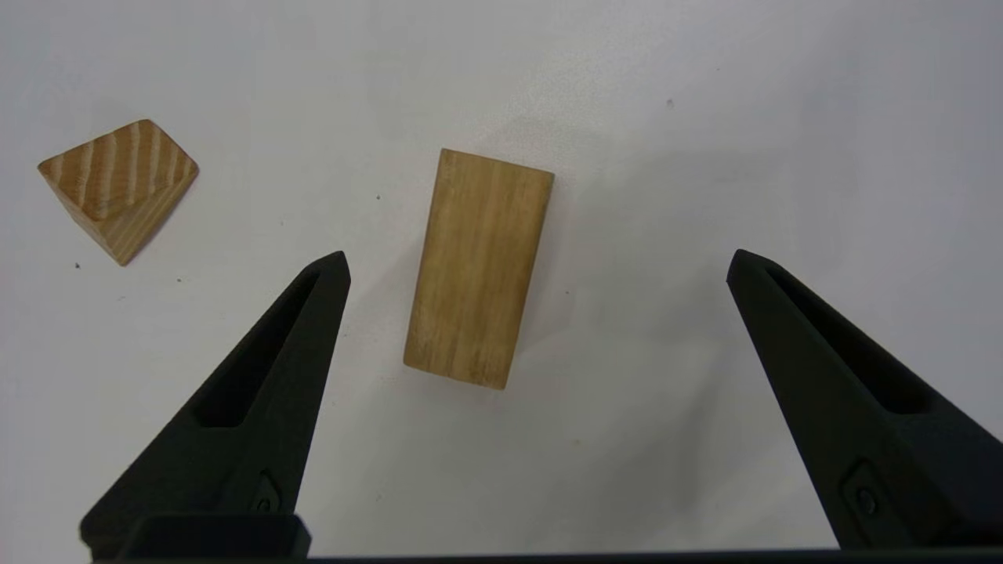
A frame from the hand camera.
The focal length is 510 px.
Does the tan block seen at (478, 269) surpass 2 inches in width?
no
Give me the longest visible dimension of the tan block seen at (478, 269). Answer in inches. Digits only.
2.3
Depth reading at the triangular block seen at (117, 200) (inches)? Digits only.
6.0
Calculate the distance from the triangular block seen at (117, 200) to the tan block seen at (478, 269). Answer in inches. Digits only.
4.5
From where this photo was taken, how far away is the tan block seen at (478, 269) (inches)? Digits only.
5.1
